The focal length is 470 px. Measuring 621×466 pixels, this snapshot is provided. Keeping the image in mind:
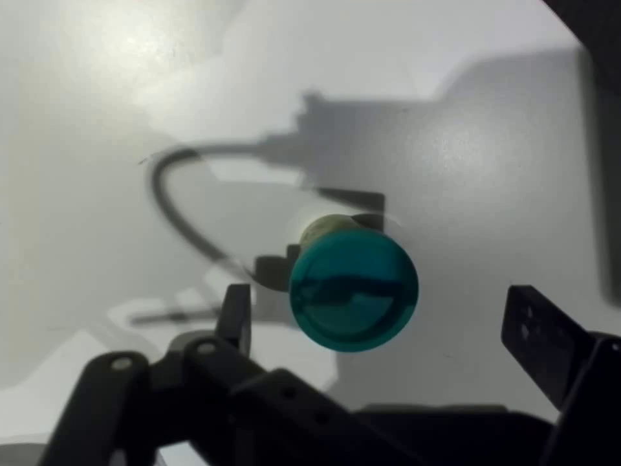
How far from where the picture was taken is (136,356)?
10.9cm

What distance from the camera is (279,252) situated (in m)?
0.24

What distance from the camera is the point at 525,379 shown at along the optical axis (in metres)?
0.27

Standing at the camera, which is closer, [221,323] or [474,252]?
[221,323]

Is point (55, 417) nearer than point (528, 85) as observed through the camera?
No

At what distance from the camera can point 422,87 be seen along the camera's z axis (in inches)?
8.63

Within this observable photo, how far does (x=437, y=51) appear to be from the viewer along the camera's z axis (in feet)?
0.71

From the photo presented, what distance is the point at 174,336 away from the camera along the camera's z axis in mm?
244

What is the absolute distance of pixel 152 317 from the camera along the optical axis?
24.0 centimetres

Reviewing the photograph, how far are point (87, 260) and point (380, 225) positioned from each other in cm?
14.5

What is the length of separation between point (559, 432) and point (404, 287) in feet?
0.35

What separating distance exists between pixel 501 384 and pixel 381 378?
0.07 meters

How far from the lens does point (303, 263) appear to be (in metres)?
0.18

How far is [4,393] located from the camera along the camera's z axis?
0.805 ft

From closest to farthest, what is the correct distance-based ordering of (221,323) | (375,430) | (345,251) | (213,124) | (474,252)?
(375,430)
(221,323)
(345,251)
(213,124)
(474,252)

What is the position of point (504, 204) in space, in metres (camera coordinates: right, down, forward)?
(0.096, -0.014, 0.239)

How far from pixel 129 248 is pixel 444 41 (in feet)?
0.57

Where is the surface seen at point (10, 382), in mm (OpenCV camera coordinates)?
(-158, 79, 244)

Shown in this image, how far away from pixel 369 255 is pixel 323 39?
0.325 feet

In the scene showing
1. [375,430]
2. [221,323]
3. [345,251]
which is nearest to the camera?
[375,430]

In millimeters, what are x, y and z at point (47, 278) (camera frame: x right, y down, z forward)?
(-130, 23, 229)

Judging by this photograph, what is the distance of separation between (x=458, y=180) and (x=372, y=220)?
4.5 cm
